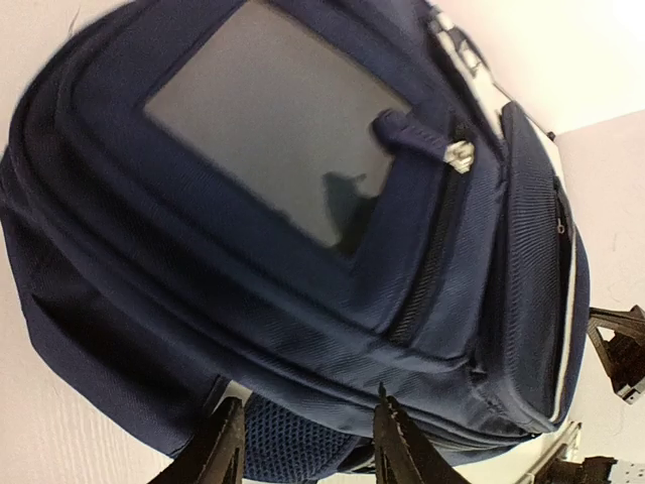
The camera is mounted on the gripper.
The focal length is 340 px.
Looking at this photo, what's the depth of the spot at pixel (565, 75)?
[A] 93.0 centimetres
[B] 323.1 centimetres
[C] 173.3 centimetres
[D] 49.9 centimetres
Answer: [D]
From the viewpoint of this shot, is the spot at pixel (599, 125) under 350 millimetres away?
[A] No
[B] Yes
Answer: [A]
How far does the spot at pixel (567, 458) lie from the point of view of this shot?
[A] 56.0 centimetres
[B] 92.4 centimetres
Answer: [A]
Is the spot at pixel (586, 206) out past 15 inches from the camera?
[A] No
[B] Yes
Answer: [B]
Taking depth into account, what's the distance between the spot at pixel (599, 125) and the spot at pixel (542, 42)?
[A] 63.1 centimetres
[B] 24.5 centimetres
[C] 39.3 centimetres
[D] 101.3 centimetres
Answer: [C]
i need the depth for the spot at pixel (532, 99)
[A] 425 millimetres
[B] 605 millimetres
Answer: [B]
